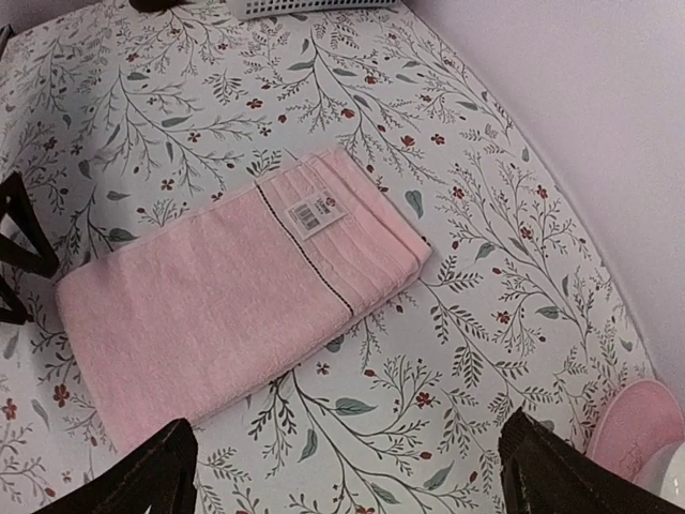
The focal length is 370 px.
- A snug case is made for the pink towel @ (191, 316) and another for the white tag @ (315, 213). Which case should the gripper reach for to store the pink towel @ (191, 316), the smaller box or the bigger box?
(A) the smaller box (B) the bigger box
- B
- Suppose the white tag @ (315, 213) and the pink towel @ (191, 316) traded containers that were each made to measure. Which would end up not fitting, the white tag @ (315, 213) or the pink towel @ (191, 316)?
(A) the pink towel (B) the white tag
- A
